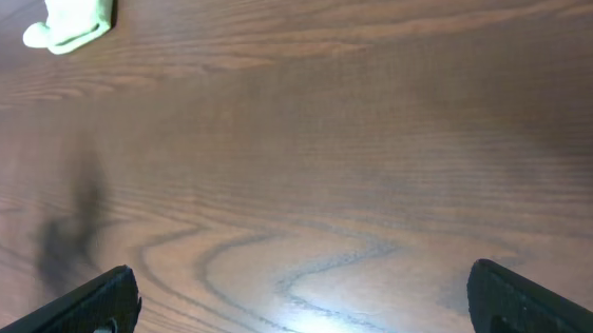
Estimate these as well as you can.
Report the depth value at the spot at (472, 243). 24.6 centimetres
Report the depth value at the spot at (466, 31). 28.3 centimetres
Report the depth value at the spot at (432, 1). 30.2 centimetres
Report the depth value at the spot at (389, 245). 27.2 centimetres
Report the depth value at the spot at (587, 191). 22.4 centimetres
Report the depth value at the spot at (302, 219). 31.1 centimetres
